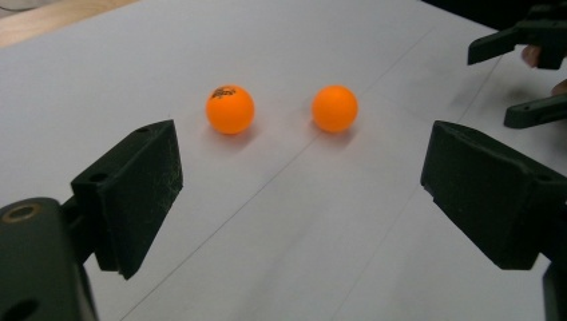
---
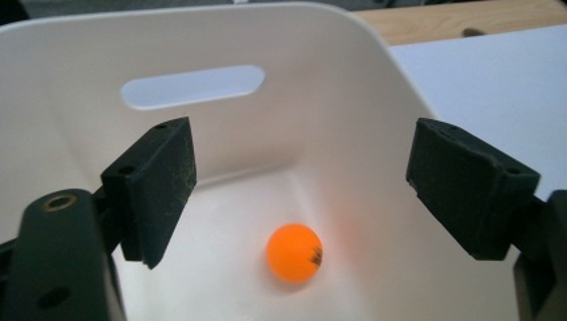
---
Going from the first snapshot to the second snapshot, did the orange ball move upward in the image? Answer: no
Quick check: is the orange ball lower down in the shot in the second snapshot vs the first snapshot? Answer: yes
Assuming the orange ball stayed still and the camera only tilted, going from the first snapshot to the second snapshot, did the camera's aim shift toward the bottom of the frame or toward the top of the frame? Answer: toward the top of the frame
